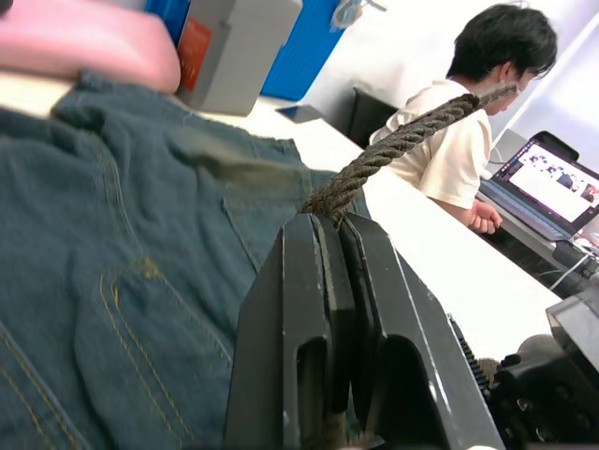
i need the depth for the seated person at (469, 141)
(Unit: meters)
~0.93 m
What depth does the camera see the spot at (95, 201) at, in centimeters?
~26 cm
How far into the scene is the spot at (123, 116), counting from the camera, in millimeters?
~325 mm
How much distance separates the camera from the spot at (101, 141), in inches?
~12 in
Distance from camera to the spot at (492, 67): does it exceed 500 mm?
yes
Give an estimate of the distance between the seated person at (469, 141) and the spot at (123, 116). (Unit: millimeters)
~856 mm
